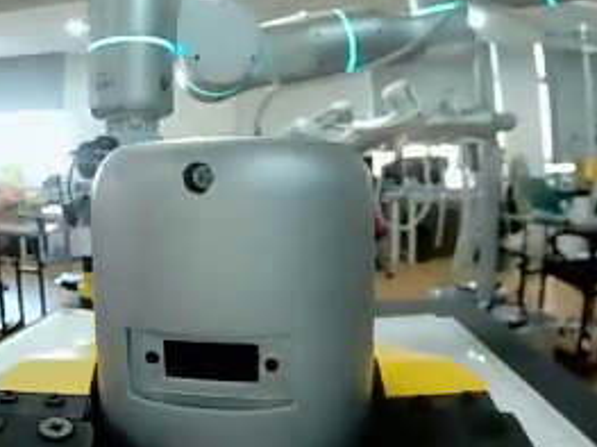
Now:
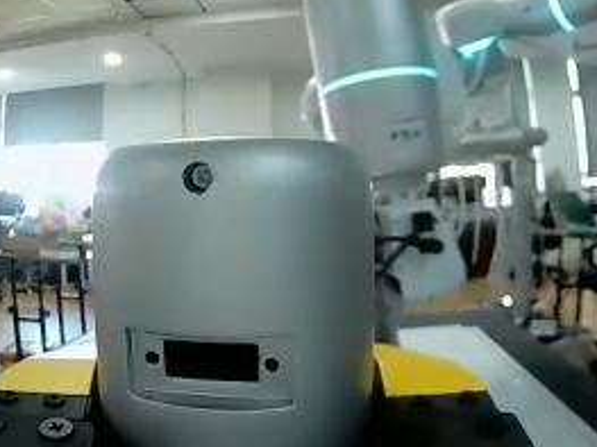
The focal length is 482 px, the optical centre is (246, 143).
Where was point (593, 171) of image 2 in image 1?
[557, 157]
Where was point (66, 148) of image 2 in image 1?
[27, 117]
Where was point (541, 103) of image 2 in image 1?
[506, 88]
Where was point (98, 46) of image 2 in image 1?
[62, 14]
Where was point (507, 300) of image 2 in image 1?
[472, 285]
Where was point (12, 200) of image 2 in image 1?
out of view
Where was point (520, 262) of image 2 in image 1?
[486, 246]
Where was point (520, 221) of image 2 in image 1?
[487, 205]
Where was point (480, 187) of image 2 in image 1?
[443, 168]
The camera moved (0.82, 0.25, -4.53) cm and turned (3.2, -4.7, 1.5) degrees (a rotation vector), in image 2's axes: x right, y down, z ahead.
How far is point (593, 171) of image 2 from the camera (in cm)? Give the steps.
Match in image 1: (557, 157)
Lens distortion: too large to triangulate
Depth: about 394.6 cm
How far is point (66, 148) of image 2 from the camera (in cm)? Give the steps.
Match in image 1: (27, 117)
Lens distortion: too large to triangulate
Depth: about 521.3 cm
